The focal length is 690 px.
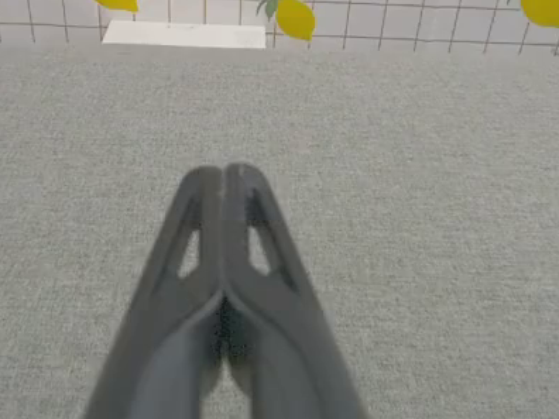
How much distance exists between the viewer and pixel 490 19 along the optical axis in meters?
0.94

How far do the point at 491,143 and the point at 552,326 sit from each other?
0.12 meters

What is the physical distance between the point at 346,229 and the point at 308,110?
3.88 inches

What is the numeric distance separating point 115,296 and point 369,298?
0.10m

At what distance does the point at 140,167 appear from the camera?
0.33 m

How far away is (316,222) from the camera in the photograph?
0.30m

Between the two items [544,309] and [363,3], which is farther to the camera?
[363,3]

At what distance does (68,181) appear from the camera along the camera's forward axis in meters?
0.32

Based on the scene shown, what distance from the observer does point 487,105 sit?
38.8 centimetres

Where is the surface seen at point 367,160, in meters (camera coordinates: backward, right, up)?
(-0.338, 0.041, 0.025)

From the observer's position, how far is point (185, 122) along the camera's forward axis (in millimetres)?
363

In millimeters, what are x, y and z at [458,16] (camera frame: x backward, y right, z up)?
(-938, 236, 260)

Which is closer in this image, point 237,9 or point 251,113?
point 251,113

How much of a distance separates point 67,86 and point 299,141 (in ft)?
0.47

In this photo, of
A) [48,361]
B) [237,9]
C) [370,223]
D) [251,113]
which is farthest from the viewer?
[237,9]

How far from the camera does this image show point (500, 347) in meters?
0.25

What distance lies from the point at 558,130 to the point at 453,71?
0.07 metres

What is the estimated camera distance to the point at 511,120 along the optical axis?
0.38 meters

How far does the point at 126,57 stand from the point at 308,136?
5.29 inches

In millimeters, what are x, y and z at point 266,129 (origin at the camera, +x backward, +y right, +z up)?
(-357, -7, 42)

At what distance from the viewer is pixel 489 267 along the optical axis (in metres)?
0.28

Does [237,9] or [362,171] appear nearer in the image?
[362,171]

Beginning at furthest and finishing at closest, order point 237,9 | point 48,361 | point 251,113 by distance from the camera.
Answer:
1. point 237,9
2. point 251,113
3. point 48,361
